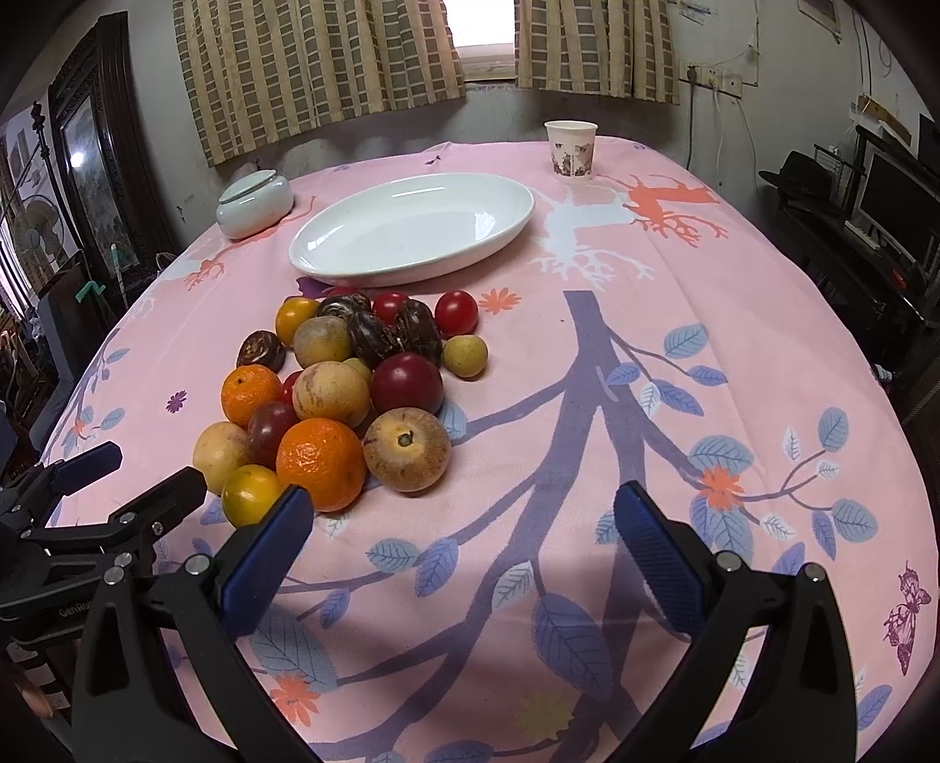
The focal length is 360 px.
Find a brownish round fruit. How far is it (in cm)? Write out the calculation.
Position in the image: (406, 446)
Edges: (377, 418), (438, 479)
Size in pixels = sqrt((438 - 377)**2 + (479 - 418)**2) = 86 px
Physical size ~ 4.1 cm
Depth = focal length * physical size / size in pixels = 360 * 4.1 / 86 = 17.2 cm
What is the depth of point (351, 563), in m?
0.153
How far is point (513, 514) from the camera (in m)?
0.163
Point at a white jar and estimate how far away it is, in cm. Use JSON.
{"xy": [256, 199], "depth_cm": 43.9}
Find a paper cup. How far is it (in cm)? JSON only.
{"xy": [569, 138], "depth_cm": 37.7}
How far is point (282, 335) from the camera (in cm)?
25.1
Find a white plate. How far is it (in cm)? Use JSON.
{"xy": [429, 226], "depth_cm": 36.6}
